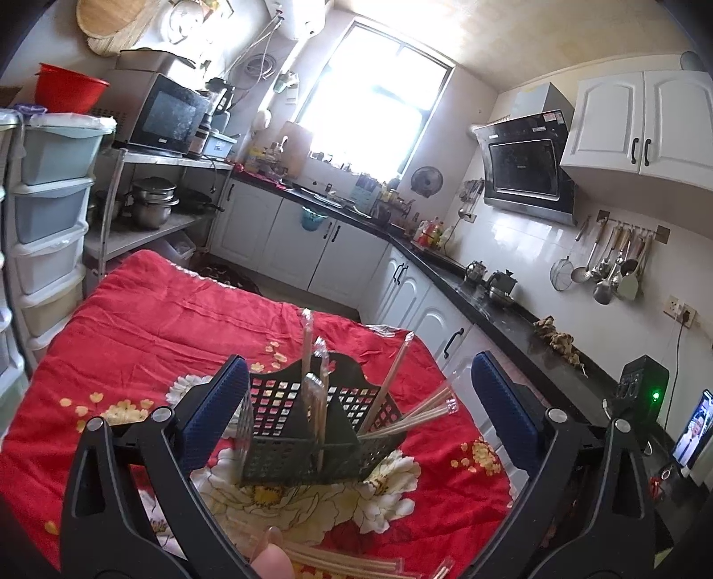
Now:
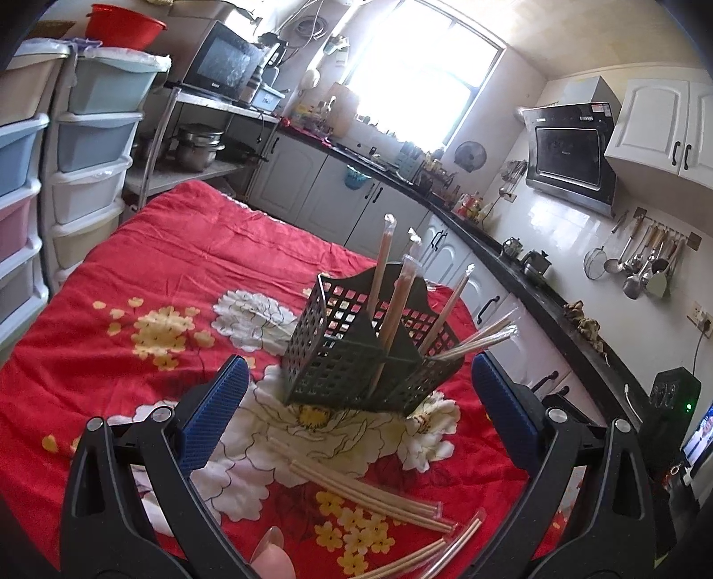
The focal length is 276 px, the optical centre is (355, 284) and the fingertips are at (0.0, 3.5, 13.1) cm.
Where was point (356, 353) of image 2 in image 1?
[291, 446]
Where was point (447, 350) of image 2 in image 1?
[389, 425]
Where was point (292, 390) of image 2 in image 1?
[242, 475]
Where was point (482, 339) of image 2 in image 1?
[422, 413]
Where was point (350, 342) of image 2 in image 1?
[282, 439]
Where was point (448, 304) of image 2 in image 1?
[392, 370]
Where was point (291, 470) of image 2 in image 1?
[251, 544]
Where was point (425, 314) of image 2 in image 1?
[366, 389]
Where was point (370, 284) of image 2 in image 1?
[300, 374]
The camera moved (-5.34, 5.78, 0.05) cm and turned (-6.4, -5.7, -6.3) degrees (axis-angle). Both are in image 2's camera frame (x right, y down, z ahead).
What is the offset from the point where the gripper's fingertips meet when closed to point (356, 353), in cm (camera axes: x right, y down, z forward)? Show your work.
In image 1: (291, 446)
Lens distortion: too large to triangulate
Estimated depth ≈ 23.9 cm
Right of the camera ≈ 0.0 cm
Down from the camera ≈ 6.1 cm
From the fingertips = (right, down, depth) - fingertips = (0.0, 6.1, 23.9) - (0.0, 3.5, 13.1) = (0.0, 2.6, 10.8) cm
Is that point where the fingertips would close? no
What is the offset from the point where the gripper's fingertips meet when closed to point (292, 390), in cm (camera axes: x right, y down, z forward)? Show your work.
In image 1: (242, 475)
Lens distortion: too large to triangulate
Estimated depth ≈ 25.1 cm
Right of the camera ≈ -6.2 cm
Down from the camera ≈ 10.4 cm
From the fingertips = (right, down, depth) - fingertips = (-6.2, 10.4, 25.1) - (0.0, 3.5, 13.1) = (-6.2, 6.9, 12.0) cm
Is that point where the fingertips would close? no
